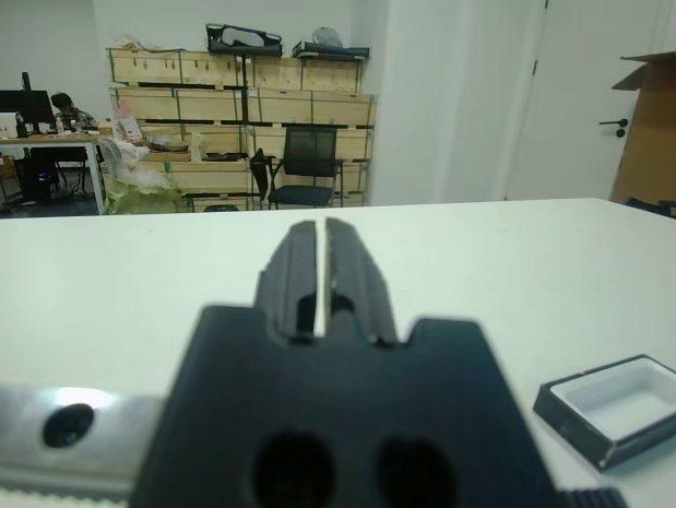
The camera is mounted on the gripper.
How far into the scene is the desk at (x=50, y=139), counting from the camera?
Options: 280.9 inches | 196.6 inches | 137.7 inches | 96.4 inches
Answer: 96.4 inches
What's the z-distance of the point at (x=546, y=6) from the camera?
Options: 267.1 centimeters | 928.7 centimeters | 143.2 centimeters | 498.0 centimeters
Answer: 267.1 centimeters
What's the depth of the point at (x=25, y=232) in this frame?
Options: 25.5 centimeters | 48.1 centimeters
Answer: 48.1 centimeters
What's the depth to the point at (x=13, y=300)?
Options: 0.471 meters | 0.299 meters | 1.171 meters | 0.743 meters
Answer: 0.299 meters
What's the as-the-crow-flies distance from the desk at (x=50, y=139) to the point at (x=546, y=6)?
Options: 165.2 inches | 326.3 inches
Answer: 165.2 inches
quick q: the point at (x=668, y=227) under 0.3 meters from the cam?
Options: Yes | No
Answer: No
